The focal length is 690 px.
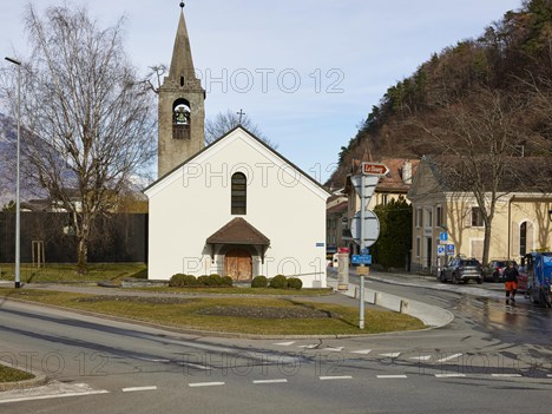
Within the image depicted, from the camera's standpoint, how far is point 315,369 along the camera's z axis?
43.6 feet

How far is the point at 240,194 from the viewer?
37272 mm

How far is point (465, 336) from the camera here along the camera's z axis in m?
18.7

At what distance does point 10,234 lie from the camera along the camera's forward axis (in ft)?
189

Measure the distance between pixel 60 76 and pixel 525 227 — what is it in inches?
1415

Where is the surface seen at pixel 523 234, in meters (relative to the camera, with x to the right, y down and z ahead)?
(19.49, 2.14, 53.51)

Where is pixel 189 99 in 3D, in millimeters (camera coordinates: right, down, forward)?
(-5288, -6557, 42108)

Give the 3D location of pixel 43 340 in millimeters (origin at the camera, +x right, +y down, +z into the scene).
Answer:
(-5805, 3324, 17306)

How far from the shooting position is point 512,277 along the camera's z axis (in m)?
29.0

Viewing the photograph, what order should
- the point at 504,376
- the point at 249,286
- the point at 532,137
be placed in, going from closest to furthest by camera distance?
the point at 504,376, the point at 249,286, the point at 532,137

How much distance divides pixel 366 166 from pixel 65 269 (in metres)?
37.3

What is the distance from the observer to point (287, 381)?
1201 centimetres

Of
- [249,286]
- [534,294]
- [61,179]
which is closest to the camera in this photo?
[534,294]

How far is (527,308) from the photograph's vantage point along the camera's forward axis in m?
27.0

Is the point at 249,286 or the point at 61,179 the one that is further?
the point at 61,179

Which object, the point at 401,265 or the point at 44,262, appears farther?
the point at 401,265

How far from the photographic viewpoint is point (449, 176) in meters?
53.5

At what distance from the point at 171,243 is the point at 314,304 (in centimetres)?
1265

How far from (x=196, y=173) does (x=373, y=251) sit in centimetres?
3643

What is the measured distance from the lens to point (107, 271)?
50.4m

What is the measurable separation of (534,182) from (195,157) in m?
25.1

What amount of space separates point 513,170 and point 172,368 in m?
43.4

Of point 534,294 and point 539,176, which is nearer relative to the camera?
point 534,294
